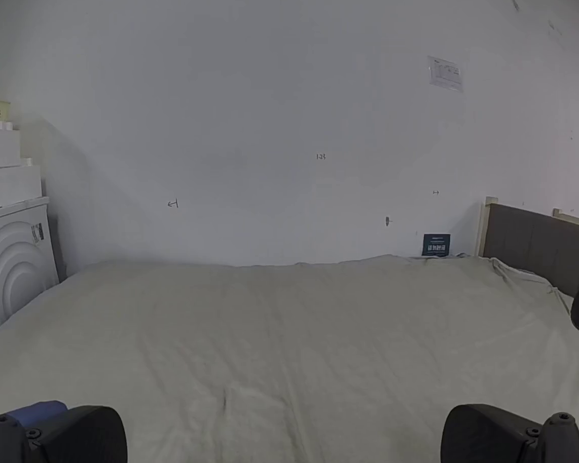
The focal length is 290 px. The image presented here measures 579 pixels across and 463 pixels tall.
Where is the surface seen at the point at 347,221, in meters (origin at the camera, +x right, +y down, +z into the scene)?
(0.267, -0.051, 1.323)

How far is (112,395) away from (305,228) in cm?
103.3

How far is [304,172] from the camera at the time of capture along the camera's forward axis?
125.7 centimetres

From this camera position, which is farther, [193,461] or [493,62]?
[493,62]

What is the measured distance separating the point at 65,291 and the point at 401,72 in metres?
1.72

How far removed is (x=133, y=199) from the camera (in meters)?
1.18

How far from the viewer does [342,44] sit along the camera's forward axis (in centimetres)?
116.3

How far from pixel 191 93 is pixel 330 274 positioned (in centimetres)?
96.8

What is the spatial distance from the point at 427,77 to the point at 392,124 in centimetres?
35.6

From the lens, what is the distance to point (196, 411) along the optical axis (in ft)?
1.30

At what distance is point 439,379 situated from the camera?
1.579 feet

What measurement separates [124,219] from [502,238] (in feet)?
5.97

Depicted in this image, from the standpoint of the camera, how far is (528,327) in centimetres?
62.6

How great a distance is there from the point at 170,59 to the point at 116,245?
0.89m

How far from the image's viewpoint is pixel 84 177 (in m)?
1.12

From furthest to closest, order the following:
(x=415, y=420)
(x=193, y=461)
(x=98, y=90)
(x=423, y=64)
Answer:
(x=423, y=64) > (x=98, y=90) > (x=415, y=420) > (x=193, y=461)

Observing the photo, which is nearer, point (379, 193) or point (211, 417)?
point (211, 417)

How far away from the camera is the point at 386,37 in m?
1.18

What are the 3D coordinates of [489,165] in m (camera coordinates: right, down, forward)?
(1.136, -0.407, 1.376)

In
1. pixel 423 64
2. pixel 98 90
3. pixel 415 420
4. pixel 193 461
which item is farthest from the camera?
pixel 423 64

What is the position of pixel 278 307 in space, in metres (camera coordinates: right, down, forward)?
(-0.032, 0.217, 0.798)

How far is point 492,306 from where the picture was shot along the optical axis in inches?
30.29

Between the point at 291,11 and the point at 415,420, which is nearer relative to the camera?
the point at 415,420
